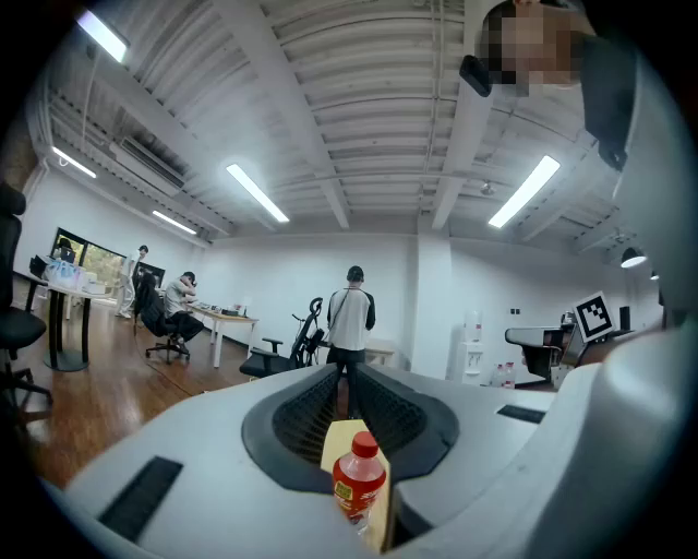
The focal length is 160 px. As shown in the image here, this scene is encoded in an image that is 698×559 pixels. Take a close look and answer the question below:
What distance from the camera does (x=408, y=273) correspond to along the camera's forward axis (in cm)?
265.6

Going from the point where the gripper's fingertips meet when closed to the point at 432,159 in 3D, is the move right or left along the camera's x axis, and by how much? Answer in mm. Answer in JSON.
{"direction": "right", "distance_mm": 1024}

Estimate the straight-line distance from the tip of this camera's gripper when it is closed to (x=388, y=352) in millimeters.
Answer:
1669

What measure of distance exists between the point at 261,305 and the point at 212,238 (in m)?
2.975

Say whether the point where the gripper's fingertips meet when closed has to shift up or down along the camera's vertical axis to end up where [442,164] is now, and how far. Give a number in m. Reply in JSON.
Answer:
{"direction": "up", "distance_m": 1.499}

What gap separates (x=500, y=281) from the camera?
2.239 metres

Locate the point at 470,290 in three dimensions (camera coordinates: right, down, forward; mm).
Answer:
(1993, 196, 2342)

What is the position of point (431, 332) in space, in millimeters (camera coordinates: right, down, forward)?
(1229, 794, 2243)

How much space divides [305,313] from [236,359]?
4.859 ft

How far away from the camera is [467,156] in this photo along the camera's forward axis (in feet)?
3.901

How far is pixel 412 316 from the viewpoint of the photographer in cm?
251.2

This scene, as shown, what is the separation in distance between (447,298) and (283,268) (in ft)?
9.955

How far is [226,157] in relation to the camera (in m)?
1.797

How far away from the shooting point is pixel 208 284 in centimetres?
370.9

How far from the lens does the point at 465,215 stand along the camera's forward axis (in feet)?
8.073

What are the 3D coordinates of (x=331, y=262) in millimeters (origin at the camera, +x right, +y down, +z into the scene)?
(-321, -302, 3005)

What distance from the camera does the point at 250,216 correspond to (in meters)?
3.472

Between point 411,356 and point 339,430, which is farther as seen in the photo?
point 411,356

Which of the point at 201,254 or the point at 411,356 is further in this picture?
the point at 201,254

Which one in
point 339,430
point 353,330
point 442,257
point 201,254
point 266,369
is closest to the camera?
point 339,430

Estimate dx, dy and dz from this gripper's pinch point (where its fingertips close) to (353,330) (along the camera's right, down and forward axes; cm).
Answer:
(4.2, 42.5, 138.9)

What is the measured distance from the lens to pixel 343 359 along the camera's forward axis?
4.869 feet

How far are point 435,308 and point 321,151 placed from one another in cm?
260.6

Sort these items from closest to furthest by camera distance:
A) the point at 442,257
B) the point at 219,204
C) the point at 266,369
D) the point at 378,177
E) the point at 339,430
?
the point at 339,430, the point at 266,369, the point at 378,177, the point at 442,257, the point at 219,204

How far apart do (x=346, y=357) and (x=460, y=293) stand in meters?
2.113

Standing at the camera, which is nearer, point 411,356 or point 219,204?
point 411,356

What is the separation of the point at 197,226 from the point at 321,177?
468.7 cm
